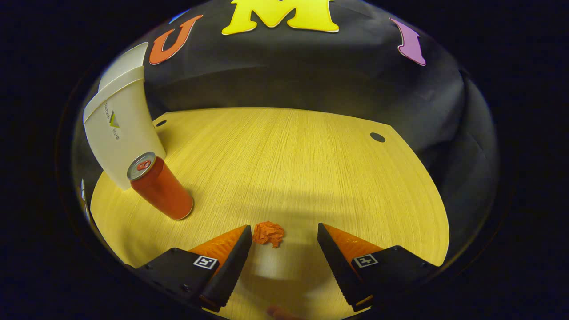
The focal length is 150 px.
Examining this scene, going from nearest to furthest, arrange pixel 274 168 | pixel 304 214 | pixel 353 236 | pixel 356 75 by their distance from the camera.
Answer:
pixel 353 236, pixel 304 214, pixel 274 168, pixel 356 75

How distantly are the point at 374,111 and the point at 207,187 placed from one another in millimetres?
584

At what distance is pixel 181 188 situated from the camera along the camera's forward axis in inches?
6.33

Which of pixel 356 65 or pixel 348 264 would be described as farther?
pixel 356 65

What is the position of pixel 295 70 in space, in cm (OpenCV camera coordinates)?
(3.2, -33.4, 35.5)

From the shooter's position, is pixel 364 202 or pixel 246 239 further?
pixel 364 202

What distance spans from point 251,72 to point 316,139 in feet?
1.10

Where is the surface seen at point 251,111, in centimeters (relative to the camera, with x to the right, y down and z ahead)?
(-11.3, -20.2, 44.5)

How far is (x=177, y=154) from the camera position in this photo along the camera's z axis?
0.28 m

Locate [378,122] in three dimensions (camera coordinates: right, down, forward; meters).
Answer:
(0.361, -0.181, 0.444)

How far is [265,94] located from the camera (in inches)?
17.38

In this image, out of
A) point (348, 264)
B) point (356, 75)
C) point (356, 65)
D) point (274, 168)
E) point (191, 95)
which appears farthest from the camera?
point (191, 95)

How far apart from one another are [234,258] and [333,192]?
0.614ft

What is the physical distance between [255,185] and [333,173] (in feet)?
0.47

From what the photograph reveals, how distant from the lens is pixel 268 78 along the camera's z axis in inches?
15.19

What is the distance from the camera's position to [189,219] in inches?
6.70

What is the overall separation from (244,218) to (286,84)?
0.45 metres

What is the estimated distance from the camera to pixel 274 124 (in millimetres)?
377

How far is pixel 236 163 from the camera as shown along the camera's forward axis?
0.27 metres

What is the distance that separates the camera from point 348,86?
0.37 m

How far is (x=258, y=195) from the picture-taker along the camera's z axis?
216 mm

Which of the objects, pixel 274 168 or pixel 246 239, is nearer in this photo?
pixel 246 239

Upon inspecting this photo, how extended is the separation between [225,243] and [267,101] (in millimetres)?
500
